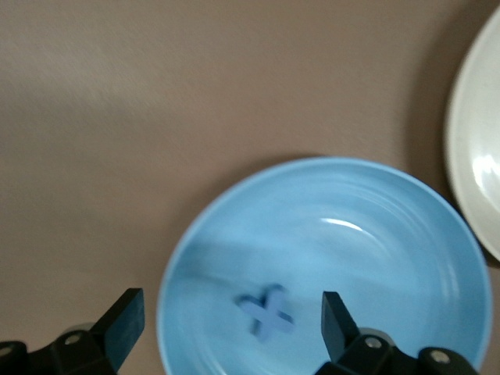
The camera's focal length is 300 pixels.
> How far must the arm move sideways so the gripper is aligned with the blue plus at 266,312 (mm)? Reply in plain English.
Centering the tool tip on the blue plus at 266,312 calls for a sideways translation of 20 mm to the right.
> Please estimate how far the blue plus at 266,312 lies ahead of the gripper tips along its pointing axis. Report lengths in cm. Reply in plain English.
The gripper's remaining advance to be level with the blue plus at 266,312 is 3.0 cm.
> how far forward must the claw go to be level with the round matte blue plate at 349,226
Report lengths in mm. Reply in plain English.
To be level with the round matte blue plate at 349,226, the gripper must still advance 31 mm.
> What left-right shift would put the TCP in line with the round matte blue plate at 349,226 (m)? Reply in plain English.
The lateral move that lines the hand up with the round matte blue plate at 349,226 is 0.072 m to the right.
